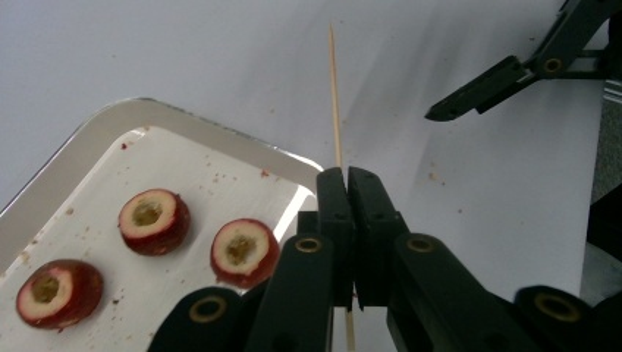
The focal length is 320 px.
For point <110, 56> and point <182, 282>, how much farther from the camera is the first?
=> 0.067 meters
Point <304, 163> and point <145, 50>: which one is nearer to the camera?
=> point <304, 163>
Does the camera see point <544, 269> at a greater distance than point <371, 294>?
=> yes
